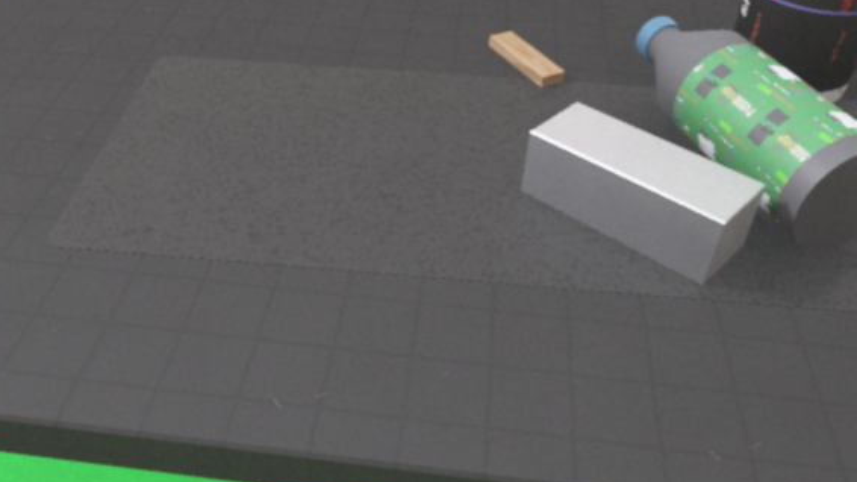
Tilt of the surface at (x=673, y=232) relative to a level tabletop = 90°
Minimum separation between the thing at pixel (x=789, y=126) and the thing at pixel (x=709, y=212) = 1.2 cm
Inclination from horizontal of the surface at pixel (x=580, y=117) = 0°
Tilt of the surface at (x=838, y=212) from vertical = 0°
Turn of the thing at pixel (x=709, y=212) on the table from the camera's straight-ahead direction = 51°
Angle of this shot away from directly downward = 51°
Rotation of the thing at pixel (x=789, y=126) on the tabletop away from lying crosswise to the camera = 71°
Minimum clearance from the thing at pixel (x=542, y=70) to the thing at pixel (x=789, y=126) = 5.2 cm
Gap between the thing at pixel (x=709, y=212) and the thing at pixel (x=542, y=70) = 9.5 cm
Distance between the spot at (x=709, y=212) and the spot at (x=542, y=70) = 22.4 cm
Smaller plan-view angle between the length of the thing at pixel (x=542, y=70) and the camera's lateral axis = 61°
